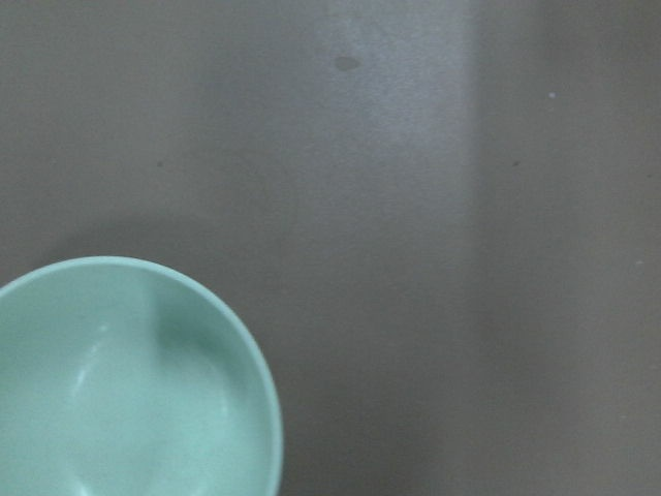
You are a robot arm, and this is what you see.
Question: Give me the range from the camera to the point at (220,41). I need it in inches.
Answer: ~10.0 in.

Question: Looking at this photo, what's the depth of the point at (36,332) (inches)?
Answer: ~7.9 in.

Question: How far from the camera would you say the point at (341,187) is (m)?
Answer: ~0.242 m.

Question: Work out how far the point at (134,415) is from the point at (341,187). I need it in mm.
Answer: ~146 mm.

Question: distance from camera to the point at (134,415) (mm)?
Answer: ~219 mm.

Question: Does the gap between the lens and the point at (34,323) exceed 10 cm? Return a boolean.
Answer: True

